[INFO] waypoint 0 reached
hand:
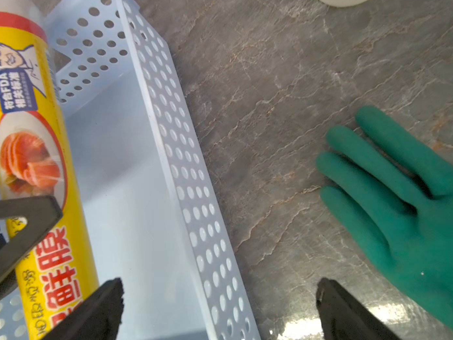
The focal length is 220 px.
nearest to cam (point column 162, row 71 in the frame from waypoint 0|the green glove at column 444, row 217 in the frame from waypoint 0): the green glove at column 444, row 217 in the frame from waypoint 0
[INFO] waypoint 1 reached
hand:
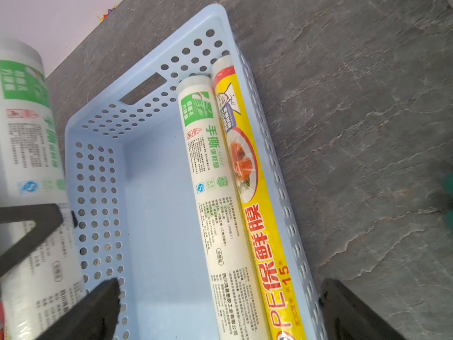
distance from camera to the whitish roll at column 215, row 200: 20.6 centimeters
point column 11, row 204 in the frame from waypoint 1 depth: 14.9 centimeters
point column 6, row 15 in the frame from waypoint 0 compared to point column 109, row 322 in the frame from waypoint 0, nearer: point column 109, row 322 in the frame from waypoint 0
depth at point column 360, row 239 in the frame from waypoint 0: 15.6 centimeters
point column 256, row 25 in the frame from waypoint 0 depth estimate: 20.6 centimeters
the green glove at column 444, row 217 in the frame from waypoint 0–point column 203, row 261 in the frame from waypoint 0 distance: 14.8 centimeters
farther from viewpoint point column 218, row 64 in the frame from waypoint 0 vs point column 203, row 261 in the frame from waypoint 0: point column 218, row 64 in the frame from waypoint 0
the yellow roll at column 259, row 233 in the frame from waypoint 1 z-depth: 18.9 centimeters
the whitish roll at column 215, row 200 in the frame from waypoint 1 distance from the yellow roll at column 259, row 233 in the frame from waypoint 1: 4.9 centimeters
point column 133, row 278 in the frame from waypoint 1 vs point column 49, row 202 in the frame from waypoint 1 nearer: point column 49, row 202 in the frame from waypoint 1
